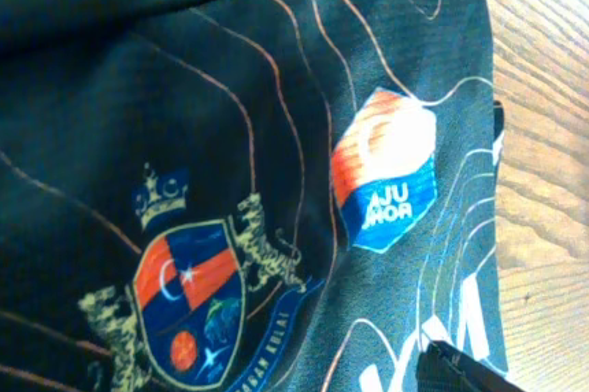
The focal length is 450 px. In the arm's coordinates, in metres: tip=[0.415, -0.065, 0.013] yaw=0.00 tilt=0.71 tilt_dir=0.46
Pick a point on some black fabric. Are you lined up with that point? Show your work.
Black fabric: at (73, 84)
Spot straight below the gripper: (225, 340)
Error right in the image: about -0.030 m
Error up in the image: about 0.058 m
Image right, in the arm's axes = (cos(yaw), sin(yaw)) = (cos(0.00), sin(0.00)) = (1.000, 0.000)
Image up, in the arm's axes = (-sin(yaw), cos(yaw)) = (0.000, 1.000)
Move = error right * image right + error up * image up = -0.030 * (1.000, 0.000) + 0.058 * (0.000, 1.000) = (-0.030, 0.058) m
Goal = tip + move = (0.415, -0.065) + (-0.030, 0.058) = (0.385, -0.007) m
Length of the move = sqrt((-0.030)^2 + 0.058^2) = 0.065 m
Lined up (within 0.02 m)? 0.065 >= 0.02, so no
